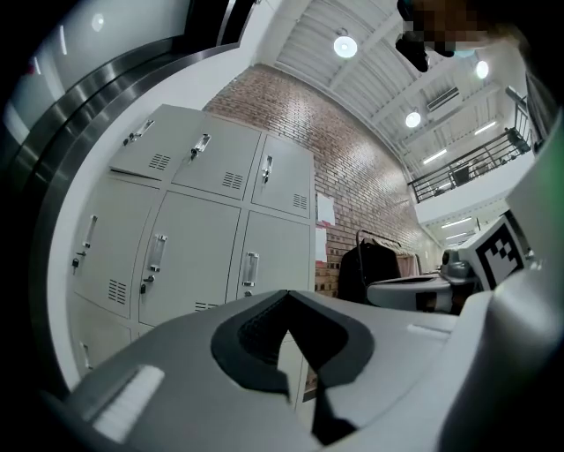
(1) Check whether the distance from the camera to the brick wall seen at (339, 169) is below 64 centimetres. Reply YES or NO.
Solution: NO
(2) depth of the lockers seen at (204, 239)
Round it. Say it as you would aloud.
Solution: thirty-seven centimetres
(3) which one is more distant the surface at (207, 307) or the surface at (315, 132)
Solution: the surface at (315, 132)
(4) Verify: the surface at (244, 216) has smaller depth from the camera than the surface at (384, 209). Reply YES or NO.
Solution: YES
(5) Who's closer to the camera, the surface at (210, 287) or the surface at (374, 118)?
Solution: the surface at (210, 287)
